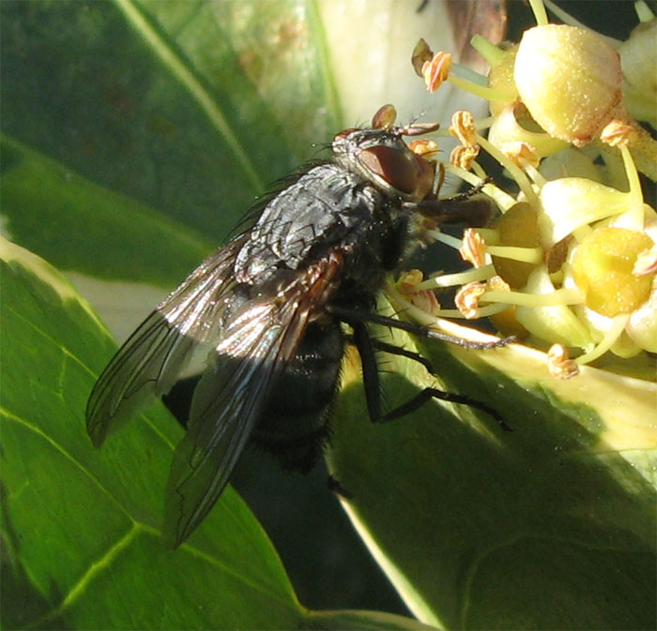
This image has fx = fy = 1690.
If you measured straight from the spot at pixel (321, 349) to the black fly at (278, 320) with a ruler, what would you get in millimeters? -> 4
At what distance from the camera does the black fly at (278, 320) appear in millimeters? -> 48
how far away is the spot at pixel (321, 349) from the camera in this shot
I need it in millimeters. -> 51
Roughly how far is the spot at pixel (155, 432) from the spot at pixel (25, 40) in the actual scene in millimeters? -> 14
